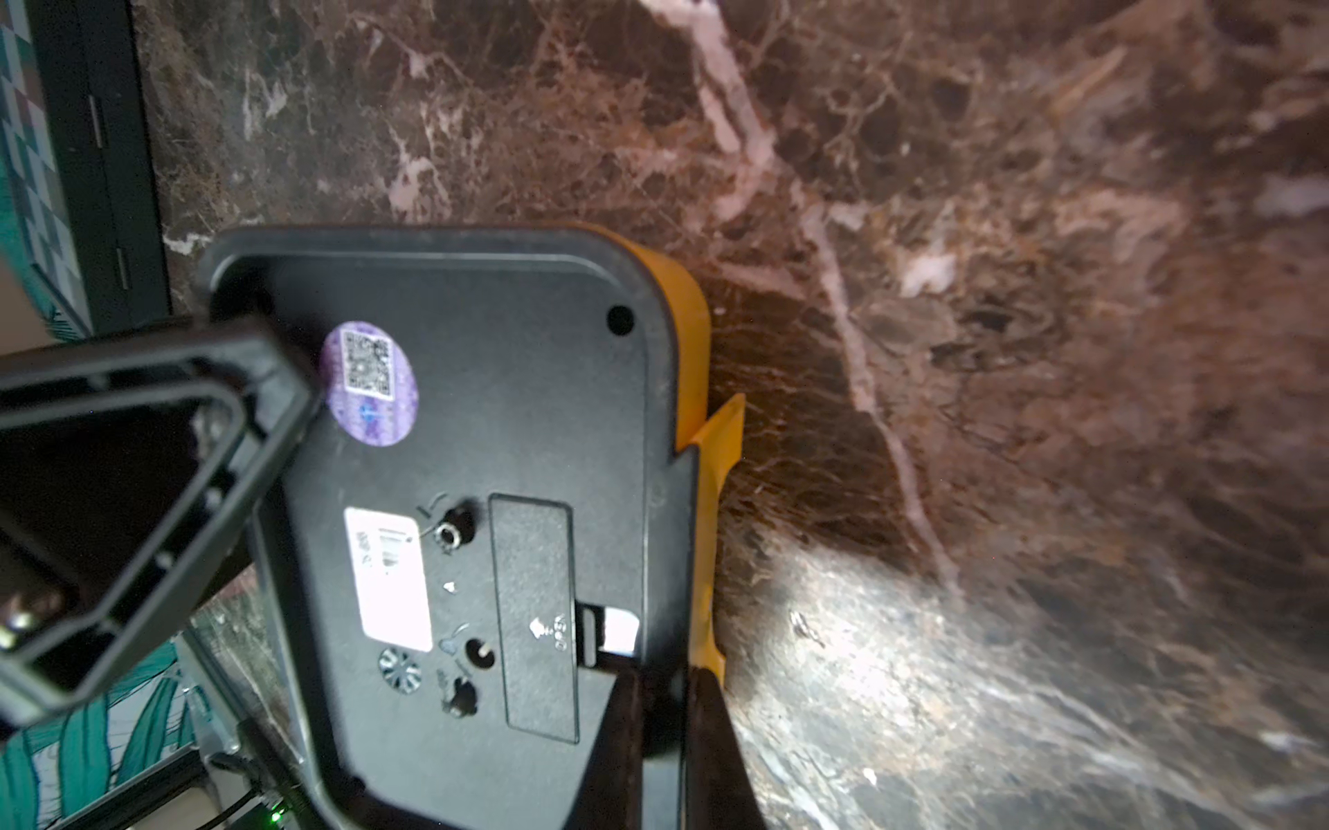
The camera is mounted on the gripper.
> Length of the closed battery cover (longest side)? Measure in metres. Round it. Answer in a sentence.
My estimate is 0.05m.
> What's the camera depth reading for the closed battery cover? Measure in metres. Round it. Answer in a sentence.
I'd estimate 0.10m.
